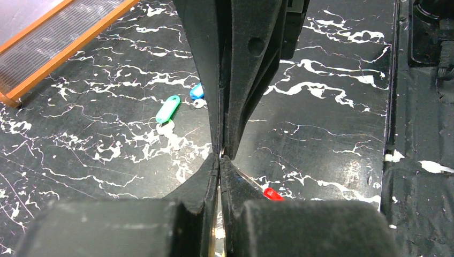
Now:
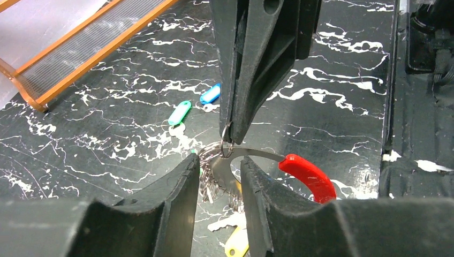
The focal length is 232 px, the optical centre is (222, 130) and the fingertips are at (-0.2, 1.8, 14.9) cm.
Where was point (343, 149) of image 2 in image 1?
[344, 149]
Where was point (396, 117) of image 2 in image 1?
[399, 114]
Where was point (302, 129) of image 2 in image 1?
[301, 127]
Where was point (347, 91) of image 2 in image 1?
[347, 86]
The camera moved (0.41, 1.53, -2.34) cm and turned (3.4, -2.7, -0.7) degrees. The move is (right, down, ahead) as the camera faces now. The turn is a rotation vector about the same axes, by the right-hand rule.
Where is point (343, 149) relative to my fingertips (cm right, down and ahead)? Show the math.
Same point in image 1: (344, 149)
Lens distortion: small
Without the rotation = (344, 149) rotated by (-3.4, 2.7, 0.7) degrees = (359, 165)
Parallax in x = 359 - 343 = 16 px
Pixels from centre = 359 - 222 = 137 px
Depth = (focal length * move right - pixels from centre * move ahead) / parallax = (232 * 0.41 - 137 * (-2.34)) / 16 = (95.12 - (-320.58)) / 16 = 415.7 / 16 = 26.0 cm
Right of the camera = (x - centre x) * depth / focal length = (343 - 222) * 26.0 / 232 = 13.6 cm
Down from the camera = (y - centre y) * depth / focal length = (149 - 130) * 26.0 / 232 = 2.1 cm
From the fingertips = (right, down, depth) - fingertips = (13.6, 2.1, 26.0) - (-0.2, 1.8, 14.9) = (13.8, 0.3, 11.1) cm
Between the fingers? no
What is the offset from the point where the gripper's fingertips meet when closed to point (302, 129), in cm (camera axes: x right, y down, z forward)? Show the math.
Same point in image 1: (301, 127)
Lens distortion: small
Without the rotation = (301, 127) rotated by (-3.4, 2.7, 0.7) degrees = (313, 142)
Parallax in y = 142 - 129 = 13 px
Pixels from centre = 142 - 130 = 12 px
Depth = (focal length * move down - pixels from centre * move ahead) / parallax = (232 * 1.53 - 12 * (-2.34)) / 13 = (354.96 - (-28.08)) / 13 = 383.04 / 13 = 29.5 cm
Right of the camera = (x - centre x) * depth / focal length = (302 - 222) * 29.5 / 232 = 10.2 cm
Down from the camera = (y - centre y) * depth / focal length = (129 - 130) * 29.5 / 232 = -0.1 cm
From the fingertips = (right, down, depth) - fingertips = (10.2, -0.1, 29.5) - (-0.2, 1.8, 14.9) = (10.4, -1.9, 14.6) cm
Between the fingers? no
